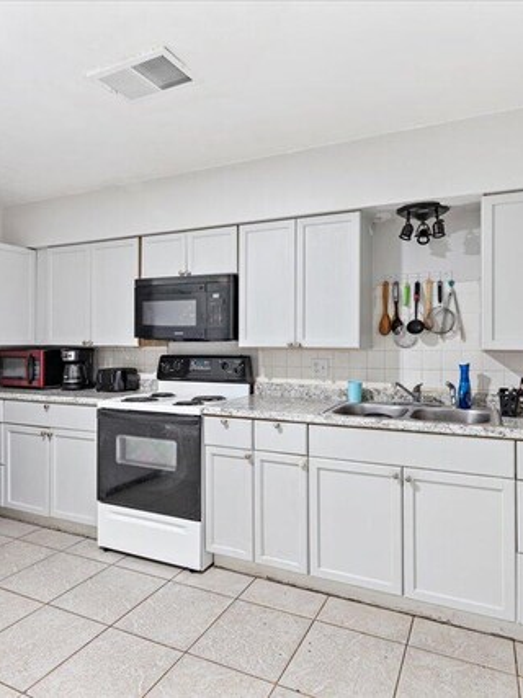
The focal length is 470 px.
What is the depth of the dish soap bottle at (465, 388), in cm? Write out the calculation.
Endpoints: (465, 363), (463, 409)
Real span ≈ 24.9 cm
Span in pixels = sqrt((465 - 463)^2 + (409 - 363)^2) = 46 px
Distance = focal length * real span / span in pixels = 470 * 24.9 / 46 = 254.4 cm
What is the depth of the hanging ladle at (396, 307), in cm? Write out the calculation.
Endpoints: (397, 281), (396, 334)
Real span ≈ 32.0 cm
Span in pixels = sqrt((397 - 396)^2 + (334 - 281)^2) = 53 px
Distance = focal length * real span / span in pixels = 470 * 32.0 / 53 = 283.8 cm
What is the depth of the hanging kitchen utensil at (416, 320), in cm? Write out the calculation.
Endpoints: (416, 281), (415, 335)
Real span ≈ 31.7 cm
Span in pixels = sqrt((416 - 415)^2 + (335 - 281)^2) = 54 px
Distance = focal length * real span / span in pixels = 470 * 31.7 / 54 = 275.9 cm
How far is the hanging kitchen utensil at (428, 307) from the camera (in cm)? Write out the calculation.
Endpoints: (429, 277), (428, 330)
Real span ≈ 31.0 cm
Span in pixels = sqrt((429 - 428)^2 + (330 - 277)^2) = 53 px
Distance = focal length * real span / span in pixels = 470 * 31.0 / 53 = 274.9 cm
